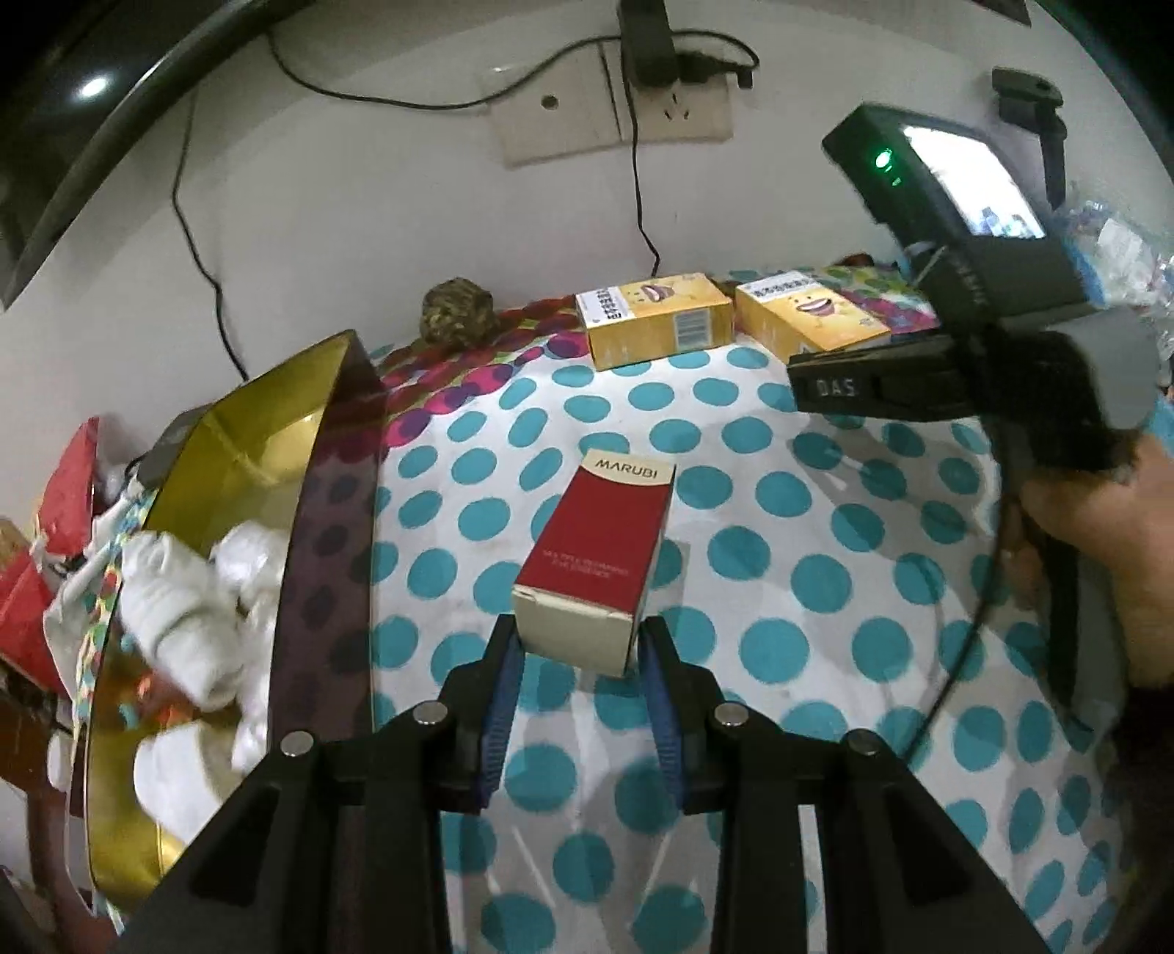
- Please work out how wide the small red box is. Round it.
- 3 centimetres
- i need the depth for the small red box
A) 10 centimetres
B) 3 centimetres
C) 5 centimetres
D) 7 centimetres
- A
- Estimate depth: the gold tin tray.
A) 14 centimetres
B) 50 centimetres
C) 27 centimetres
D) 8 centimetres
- C
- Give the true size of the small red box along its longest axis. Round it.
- 6 centimetres
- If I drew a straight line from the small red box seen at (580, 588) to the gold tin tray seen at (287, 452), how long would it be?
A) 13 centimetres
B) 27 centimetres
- B
